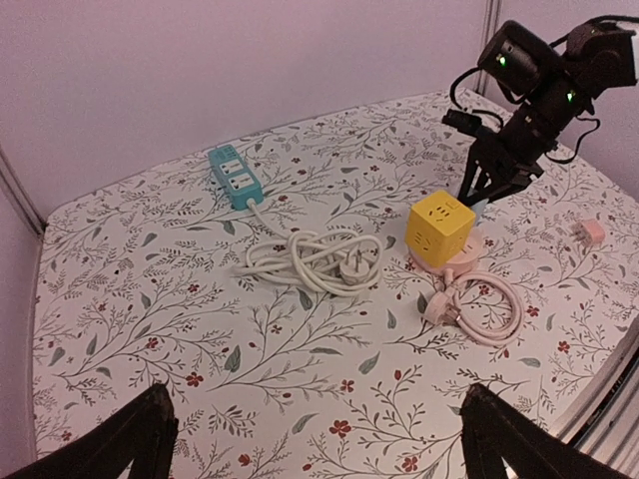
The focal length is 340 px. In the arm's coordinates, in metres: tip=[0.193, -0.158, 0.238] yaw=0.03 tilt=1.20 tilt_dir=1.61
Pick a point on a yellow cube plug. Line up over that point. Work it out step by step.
Yellow cube plug: pixel (440, 220)
Going straight down, the gripper lands at: (322, 468)
Error right in the picture ≈ 0.134 m
Error up in the picture ≈ 0.238 m
Picture right, in the arm's axes = (cos(yaw), sin(yaw)) = (cos(0.03), sin(0.03)) = (1.000, 0.030)
Picture up, in the arm's axes = (-sin(yaw), cos(yaw)) = (-0.030, 1.000)
Move = error right × picture right + error up × picture up = 0.134 × (1.000, 0.030) + 0.238 × (-0.030, 1.000) = (0.127, 0.242) m
Goal = tip + move = (0.193, -0.158) + (0.127, 0.242) = (0.320, 0.084) m
Length of the move = √(0.127² + 0.242²) = 0.273 m
Lined up to begin with (within 0.02 m)? 0.273 ≥ 0.02, so no
